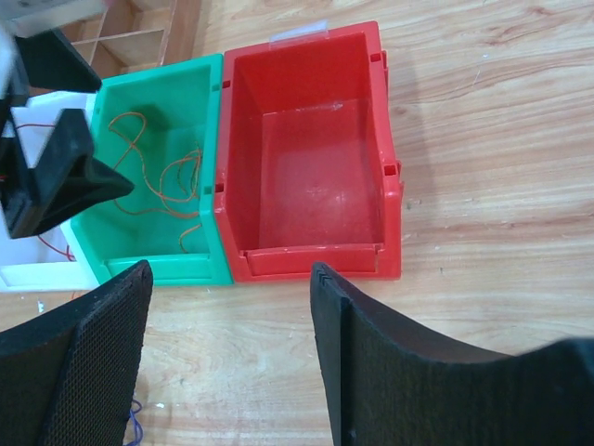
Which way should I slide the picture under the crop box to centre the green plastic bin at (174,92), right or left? right
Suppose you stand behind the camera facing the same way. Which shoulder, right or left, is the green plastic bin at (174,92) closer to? left
